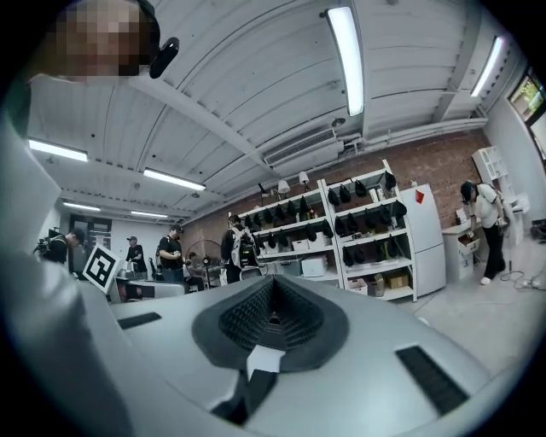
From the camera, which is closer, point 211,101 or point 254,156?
point 211,101

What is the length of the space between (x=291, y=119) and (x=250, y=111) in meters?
0.642

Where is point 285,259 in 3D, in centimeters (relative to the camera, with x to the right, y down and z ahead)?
(19.1, 85.2, 235.3)

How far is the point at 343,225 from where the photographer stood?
166.2cm

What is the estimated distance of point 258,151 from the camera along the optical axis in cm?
234.6

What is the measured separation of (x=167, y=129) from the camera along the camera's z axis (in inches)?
54.27

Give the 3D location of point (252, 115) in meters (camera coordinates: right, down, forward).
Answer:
(-0.337, -1.433, 1.589)

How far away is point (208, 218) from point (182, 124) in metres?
3.564

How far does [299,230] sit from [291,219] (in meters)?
0.301

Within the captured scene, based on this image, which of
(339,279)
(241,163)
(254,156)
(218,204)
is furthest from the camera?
(218,204)

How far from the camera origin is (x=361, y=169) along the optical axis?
86.32 inches

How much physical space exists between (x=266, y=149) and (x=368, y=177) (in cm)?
187.0

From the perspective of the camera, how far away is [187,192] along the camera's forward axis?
3.361 metres

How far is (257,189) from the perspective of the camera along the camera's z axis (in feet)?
11.190

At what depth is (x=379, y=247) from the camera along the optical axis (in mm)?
1378

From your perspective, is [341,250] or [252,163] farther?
[252,163]

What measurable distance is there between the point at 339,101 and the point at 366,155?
125.6 centimetres

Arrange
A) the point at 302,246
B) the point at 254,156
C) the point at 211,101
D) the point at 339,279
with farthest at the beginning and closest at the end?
the point at 254,156
the point at 302,246
the point at 339,279
the point at 211,101

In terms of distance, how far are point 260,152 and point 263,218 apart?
4.316ft

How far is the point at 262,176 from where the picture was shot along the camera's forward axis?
3.290 metres

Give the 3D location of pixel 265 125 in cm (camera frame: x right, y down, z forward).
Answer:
(-15.2, -140.8, 181.5)

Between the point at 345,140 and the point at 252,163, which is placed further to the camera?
the point at 252,163

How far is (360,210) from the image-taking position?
1583 millimetres
